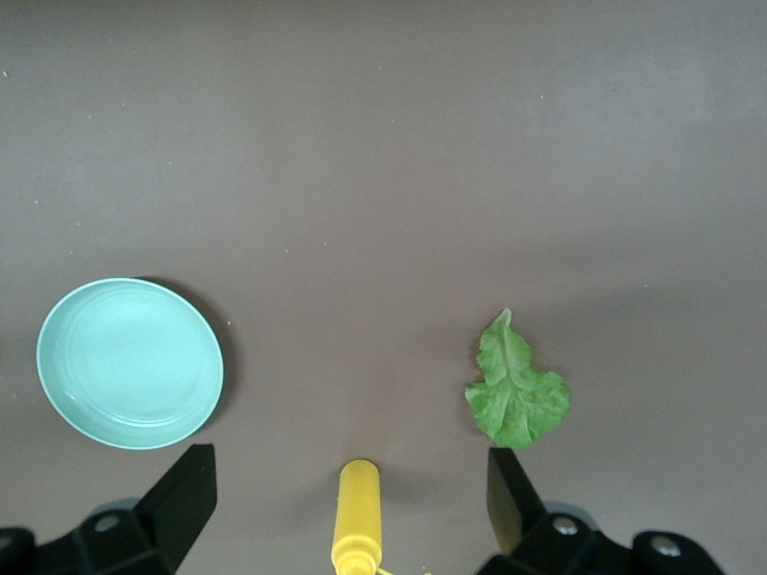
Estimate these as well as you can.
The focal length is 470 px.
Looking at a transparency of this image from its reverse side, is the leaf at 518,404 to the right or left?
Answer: Left
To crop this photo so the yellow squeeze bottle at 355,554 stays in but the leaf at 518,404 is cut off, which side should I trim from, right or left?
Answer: Right
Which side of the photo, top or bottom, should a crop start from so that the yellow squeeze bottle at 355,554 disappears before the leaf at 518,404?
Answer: Bottom
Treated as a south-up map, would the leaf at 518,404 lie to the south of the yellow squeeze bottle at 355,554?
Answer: Yes
